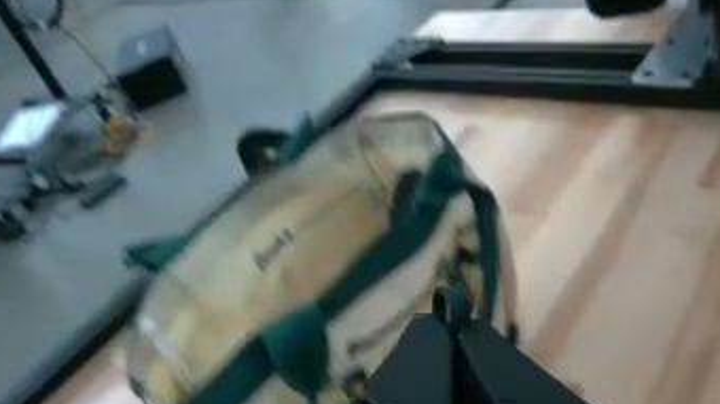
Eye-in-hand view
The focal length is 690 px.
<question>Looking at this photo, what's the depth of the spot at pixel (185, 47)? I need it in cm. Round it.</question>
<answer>Roughly 390 centimetres from the viewpoint.</answer>
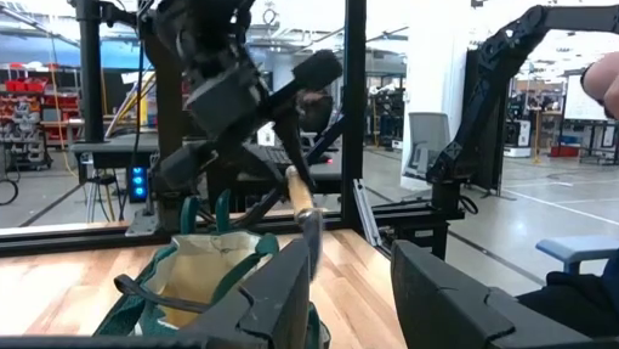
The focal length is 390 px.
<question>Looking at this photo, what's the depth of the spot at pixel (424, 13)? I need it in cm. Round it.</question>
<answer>Roughly 344 centimetres from the viewpoint.</answer>
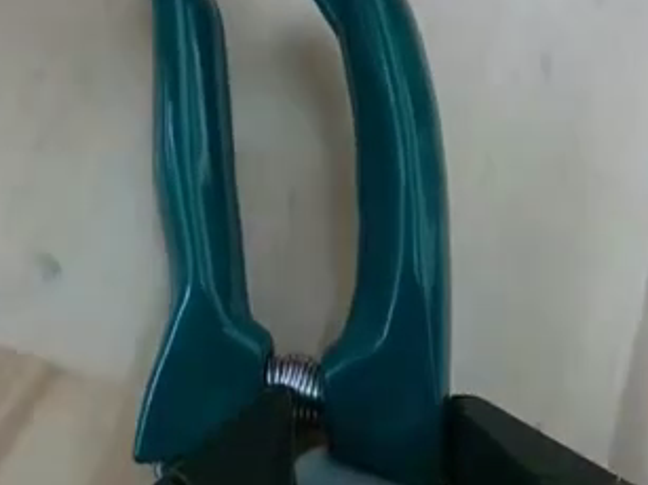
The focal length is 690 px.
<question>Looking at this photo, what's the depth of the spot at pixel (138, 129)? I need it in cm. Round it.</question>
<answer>Roughly 12 centimetres from the viewpoint.</answer>
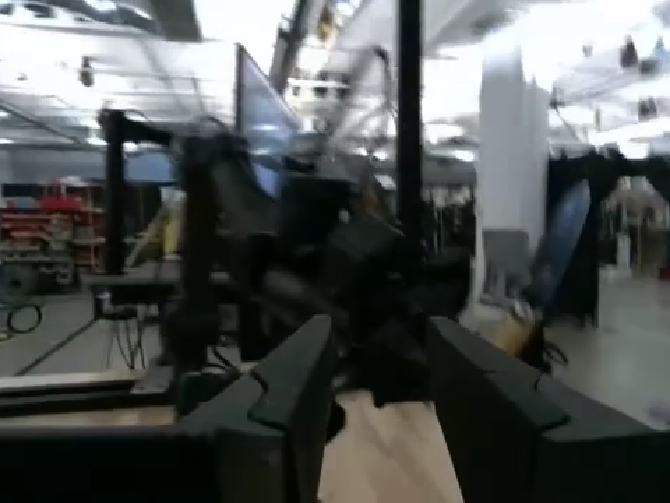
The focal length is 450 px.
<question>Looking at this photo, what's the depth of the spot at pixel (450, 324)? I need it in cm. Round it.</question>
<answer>Roughly 10 centimetres from the viewpoint.</answer>
